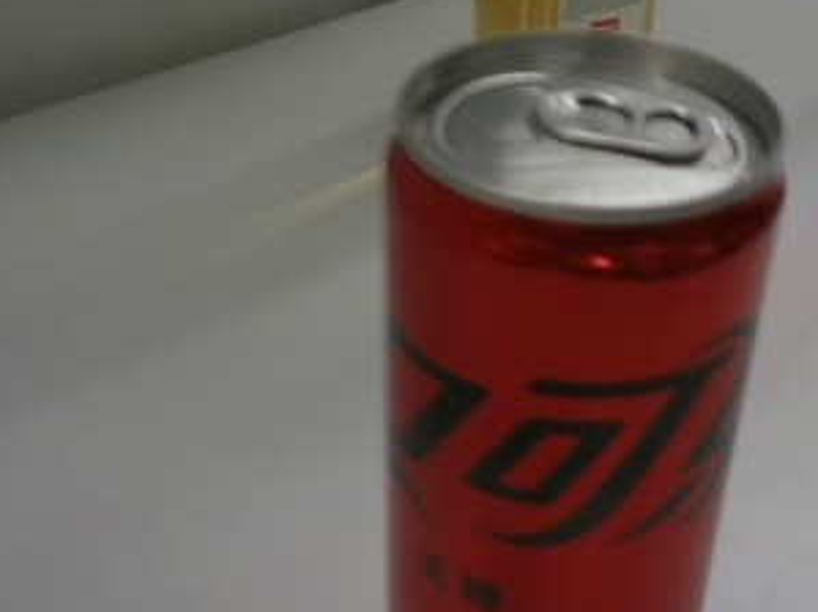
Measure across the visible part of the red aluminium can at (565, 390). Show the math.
Real span ≈ 5.3 cm
Endpoints: (389, 390), (745, 390)
Apparent span = 745 - 389 = 356 px
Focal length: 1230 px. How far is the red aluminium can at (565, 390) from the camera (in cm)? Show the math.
Distance from the camera = focal length × real span / apparent span = 1230 × 5.3 / 356 = 18.3 cm
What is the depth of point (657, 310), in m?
0.16
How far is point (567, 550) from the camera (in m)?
0.18
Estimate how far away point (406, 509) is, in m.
0.20
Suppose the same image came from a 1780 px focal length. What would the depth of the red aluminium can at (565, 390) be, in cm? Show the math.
Distance from the camera = focal length × real span / apparent span = 1780 × 5.3 / 356 = 26.5 cm
